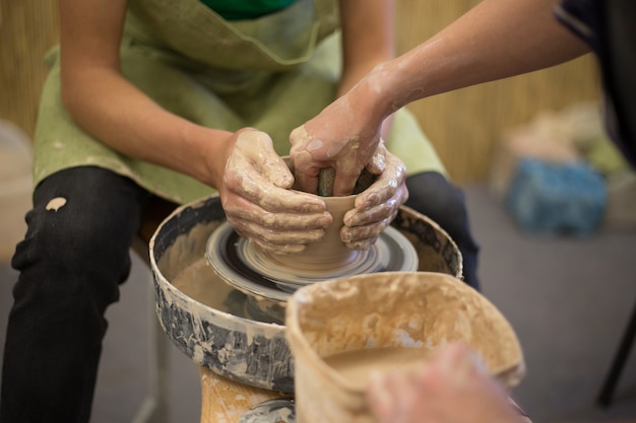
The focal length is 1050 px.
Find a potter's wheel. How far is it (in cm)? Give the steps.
Location: (293, 271)
Endpoints: (211, 265), (417, 259)
Size in pixels = √((417 - 211)² + (265 - 259)²) = 206 px
Physical size ≈ 25.5 cm
Depth = focal length · physical size / size in pixels = 1050 · 25.5 / 206 = 130.0 cm
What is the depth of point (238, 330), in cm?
110.3
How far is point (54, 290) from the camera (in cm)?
127.9
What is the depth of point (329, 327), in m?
1.06
